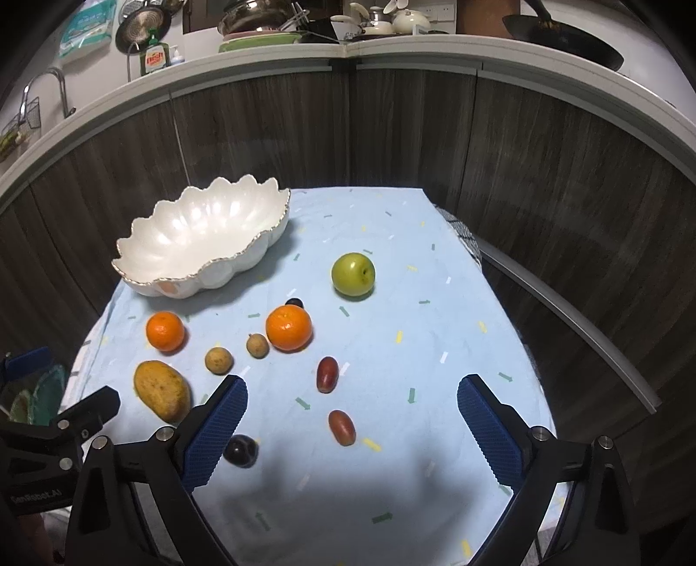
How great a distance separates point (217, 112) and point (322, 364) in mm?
571

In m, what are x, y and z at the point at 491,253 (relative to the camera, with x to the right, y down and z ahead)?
(0.271, -0.089, 0.463)

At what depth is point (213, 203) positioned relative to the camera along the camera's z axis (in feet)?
1.378

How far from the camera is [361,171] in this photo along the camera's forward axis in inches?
27.04

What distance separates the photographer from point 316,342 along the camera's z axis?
0.263m

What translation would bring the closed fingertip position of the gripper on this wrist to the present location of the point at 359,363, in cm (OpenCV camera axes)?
(0.7, 2.3, 11.4)

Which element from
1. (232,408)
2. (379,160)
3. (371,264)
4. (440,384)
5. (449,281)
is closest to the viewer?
(232,408)

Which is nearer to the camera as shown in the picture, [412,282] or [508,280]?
[412,282]

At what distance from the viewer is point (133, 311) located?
0.285 m

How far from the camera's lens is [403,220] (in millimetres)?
420

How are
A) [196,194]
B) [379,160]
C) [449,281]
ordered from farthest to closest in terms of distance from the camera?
[379,160]
[196,194]
[449,281]

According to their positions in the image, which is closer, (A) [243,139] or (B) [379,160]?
(A) [243,139]

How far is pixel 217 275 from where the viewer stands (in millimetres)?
266

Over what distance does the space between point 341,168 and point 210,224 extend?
1.467ft

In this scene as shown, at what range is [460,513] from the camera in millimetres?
140

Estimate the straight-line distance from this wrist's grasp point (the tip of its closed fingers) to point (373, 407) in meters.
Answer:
0.101

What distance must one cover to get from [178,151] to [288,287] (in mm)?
445

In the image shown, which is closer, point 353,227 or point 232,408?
point 232,408

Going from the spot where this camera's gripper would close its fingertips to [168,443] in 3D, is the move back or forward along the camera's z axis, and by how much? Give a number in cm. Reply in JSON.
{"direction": "back", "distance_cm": 7.1}

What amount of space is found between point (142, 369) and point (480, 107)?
584 millimetres

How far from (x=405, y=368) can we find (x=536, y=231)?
337 mm

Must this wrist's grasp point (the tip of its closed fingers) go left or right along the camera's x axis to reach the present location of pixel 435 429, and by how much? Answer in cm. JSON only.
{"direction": "right", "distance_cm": 6.8}

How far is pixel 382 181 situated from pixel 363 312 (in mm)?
478

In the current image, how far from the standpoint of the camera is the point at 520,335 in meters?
0.471

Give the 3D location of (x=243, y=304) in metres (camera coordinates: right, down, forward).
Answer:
(-0.127, 0.005, 0.300)

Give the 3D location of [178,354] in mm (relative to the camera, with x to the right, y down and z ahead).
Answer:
(-191, 60, 248)

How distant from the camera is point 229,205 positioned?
0.423 m
